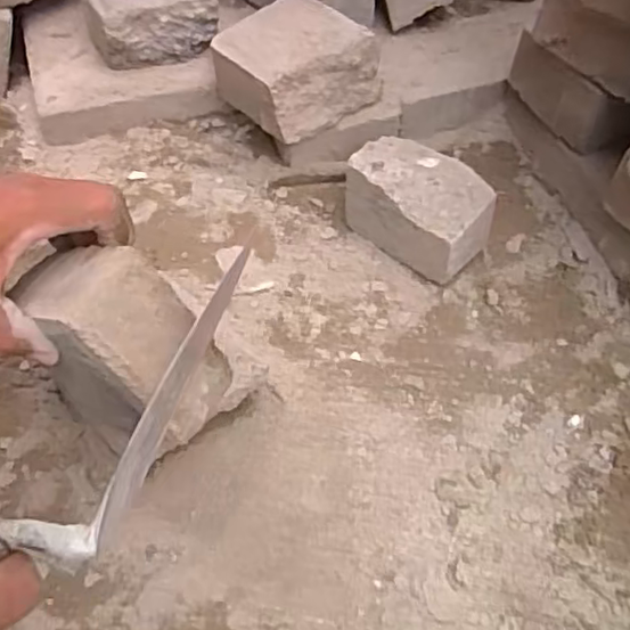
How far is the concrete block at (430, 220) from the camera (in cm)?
58.6
